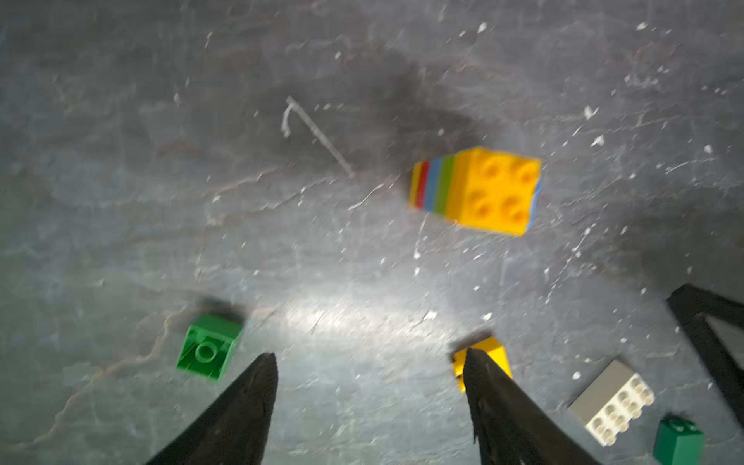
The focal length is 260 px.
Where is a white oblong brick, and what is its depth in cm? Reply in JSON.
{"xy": [611, 402], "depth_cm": 23.1}
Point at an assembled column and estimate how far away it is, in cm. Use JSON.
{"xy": [474, 189], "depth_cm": 11.2}
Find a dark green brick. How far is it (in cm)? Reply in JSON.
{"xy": [677, 440], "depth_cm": 25.1}
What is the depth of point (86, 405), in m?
0.199
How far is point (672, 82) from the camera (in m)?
0.221
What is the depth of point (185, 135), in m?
0.183
